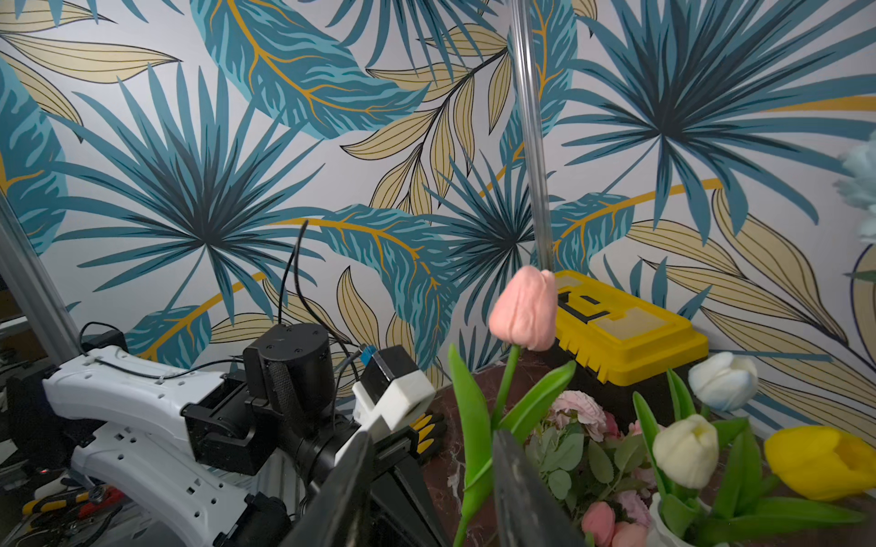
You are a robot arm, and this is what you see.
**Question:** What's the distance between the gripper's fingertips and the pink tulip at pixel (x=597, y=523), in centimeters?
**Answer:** 42.6

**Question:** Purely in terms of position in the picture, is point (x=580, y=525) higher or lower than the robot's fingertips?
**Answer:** lower

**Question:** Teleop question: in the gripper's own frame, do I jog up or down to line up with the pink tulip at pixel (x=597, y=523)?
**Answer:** down

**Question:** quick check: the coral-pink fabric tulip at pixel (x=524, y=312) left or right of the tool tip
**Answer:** right

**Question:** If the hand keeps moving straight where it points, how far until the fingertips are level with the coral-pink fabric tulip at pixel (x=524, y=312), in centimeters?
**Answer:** 7.1

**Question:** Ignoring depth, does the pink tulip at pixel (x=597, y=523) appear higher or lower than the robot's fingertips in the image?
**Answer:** lower

